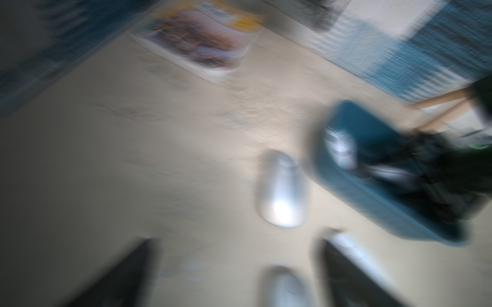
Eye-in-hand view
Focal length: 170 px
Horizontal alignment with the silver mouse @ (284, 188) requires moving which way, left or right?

Right

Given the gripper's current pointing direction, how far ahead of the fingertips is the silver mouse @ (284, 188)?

~0.12 m

